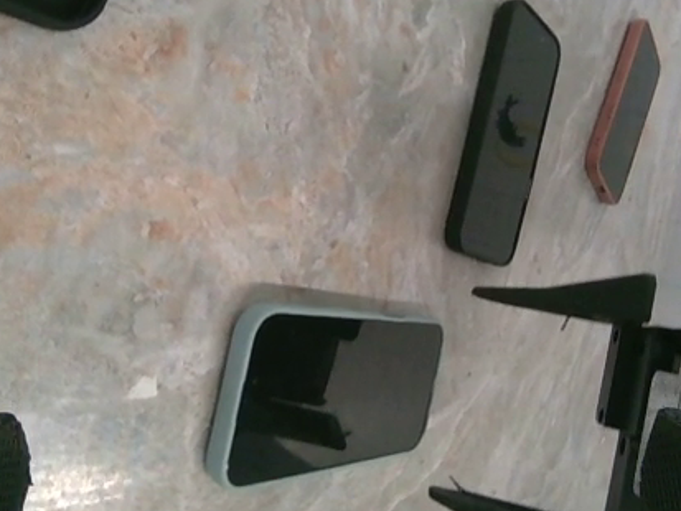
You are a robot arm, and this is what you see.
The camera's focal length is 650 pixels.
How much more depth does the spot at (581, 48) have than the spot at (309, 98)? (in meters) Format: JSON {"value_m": 0.202}
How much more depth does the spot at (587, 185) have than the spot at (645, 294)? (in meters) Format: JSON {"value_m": 0.242}
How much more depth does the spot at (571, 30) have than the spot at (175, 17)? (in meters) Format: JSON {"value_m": 0.240}
